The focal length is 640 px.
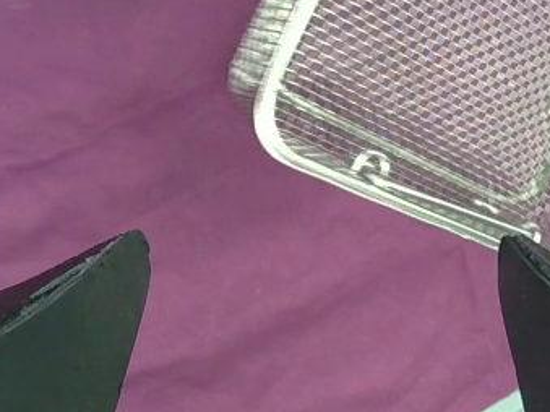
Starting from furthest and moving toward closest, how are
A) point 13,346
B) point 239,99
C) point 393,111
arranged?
1. point 393,111
2. point 239,99
3. point 13,346

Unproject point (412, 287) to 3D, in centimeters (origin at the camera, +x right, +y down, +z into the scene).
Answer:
(8.7, 5.1, 39.6)

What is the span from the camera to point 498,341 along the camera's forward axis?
1.446ft

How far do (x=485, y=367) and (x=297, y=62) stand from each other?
26.4cm

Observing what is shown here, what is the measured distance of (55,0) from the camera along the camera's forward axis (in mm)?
276

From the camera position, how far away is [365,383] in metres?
0.409

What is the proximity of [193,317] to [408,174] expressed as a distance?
5.63 inches

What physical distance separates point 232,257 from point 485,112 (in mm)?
171

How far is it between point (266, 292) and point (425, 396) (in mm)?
153

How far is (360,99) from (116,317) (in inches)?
9.19

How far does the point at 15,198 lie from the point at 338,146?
159 mm

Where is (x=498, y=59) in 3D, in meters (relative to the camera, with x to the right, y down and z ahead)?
(0.131, -0.086, 0.359)

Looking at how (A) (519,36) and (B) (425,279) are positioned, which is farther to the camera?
(B) (425,279)

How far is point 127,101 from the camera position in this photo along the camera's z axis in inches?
11.80

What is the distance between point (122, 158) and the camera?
308 mm

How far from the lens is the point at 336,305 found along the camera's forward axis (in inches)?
14.96

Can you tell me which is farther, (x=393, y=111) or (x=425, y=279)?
(x=425, y=279)

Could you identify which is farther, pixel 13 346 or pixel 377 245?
pixel 377 245

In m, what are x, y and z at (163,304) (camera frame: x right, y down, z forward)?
(-0.057, 0.050, 0.341)

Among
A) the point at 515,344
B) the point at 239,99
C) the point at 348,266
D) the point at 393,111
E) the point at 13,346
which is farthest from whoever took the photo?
the point at 348,266

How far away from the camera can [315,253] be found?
1.188 feet

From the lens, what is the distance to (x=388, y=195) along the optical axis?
286 millimetres

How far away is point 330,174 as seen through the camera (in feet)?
0.894
